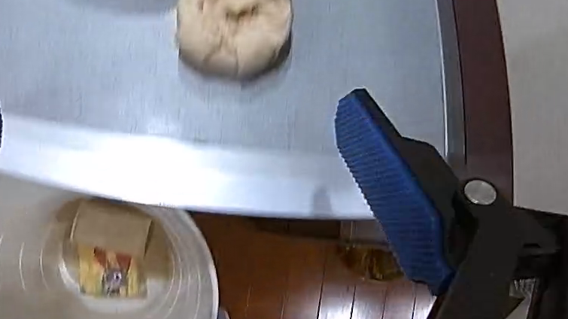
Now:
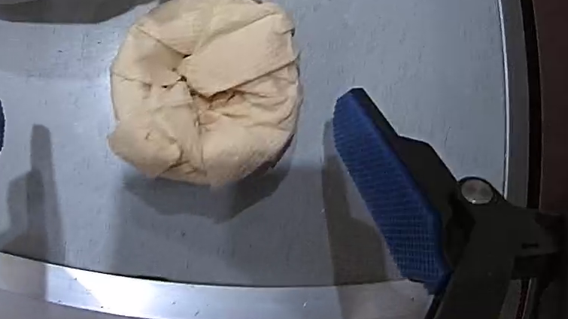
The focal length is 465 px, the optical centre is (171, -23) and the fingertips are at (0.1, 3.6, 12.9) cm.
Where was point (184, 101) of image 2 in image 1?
[223, 13]
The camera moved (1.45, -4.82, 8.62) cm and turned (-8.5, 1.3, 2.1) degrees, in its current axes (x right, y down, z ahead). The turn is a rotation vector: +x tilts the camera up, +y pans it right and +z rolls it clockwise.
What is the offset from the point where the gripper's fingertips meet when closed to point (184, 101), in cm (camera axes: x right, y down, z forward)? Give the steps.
Match in image 1: (223, 13)
Lens distortion: small
Without the rotation = (223, 13) rotated by (8.5, -1.3, -2.1) degrees = (212, -58)
Shift in y = -58 − 101 = -159 px
Pixels from centre = -58 − (-23) = -35 px
Depth = (focal length × move down − pixels from centre × move ahead) / shift = (465 × (-4.82) − (-35) × 8.62) / (-159) = (-2241.3 − (-301.7)) / (-159) = -1939.6 / (-159) = 12.2 cm
Right of the camera = (x − centre x) × depth / focal length = (184 − 171) × 12.2 / 465 = 0.3 cm
Down from the camera = (y − centre y) × depth / focal length = (101 − (-23)) × 12.2 / 465 = 3.3 cm
Offset = (right, down, depth) − fingertips = (0.3, 3.3, 12.2) − (0.1, 3.6, 12.9) = (0.2, -0.3, -0.7) cm
If I closed now, would that point be between the fingertips? yes
